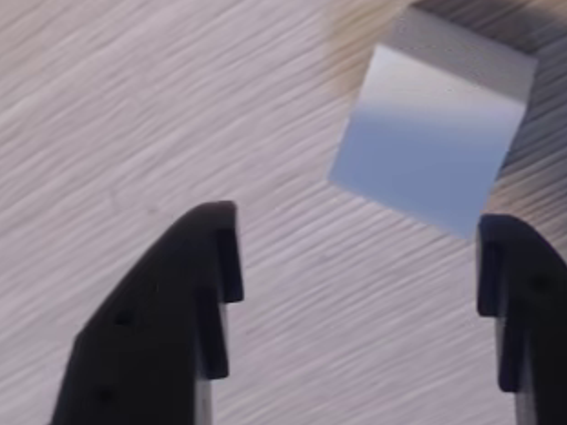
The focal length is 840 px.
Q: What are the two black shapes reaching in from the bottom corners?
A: They are the fingers of the gripper.
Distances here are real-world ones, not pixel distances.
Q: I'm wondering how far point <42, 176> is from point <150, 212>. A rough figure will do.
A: 3 centimeters
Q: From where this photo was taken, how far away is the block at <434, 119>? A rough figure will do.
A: 12 centimeters
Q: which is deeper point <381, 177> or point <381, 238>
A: point <381, 238>
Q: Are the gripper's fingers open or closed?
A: The fingers are open, with a gap between them.
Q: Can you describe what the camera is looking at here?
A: The view looks down at a pale surface with fine wood-like grain, with two dark gripper fingers coming in from the lower left and lower right. A small cube-shaped object with a bluish face and a greyer side sits toward the upper right. The picture is somewhat blurry.
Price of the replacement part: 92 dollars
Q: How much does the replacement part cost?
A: 92 dollars
